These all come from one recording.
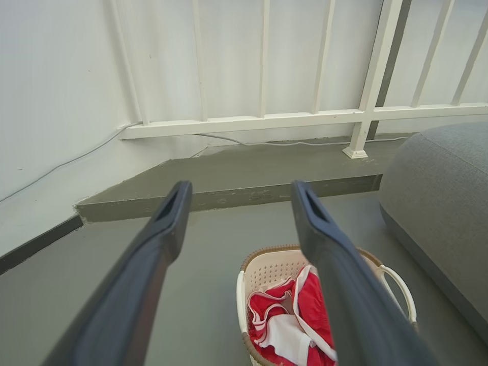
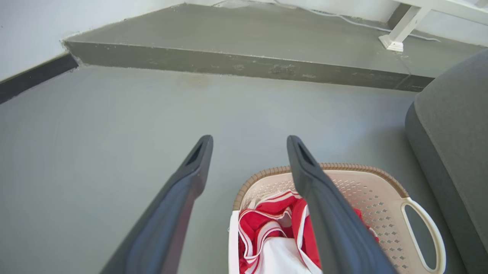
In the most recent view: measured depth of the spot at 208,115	18.7 inches
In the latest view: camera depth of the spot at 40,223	12.3 inches
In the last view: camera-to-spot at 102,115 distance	17.1 inches
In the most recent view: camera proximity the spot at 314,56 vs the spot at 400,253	the spot at 400,253
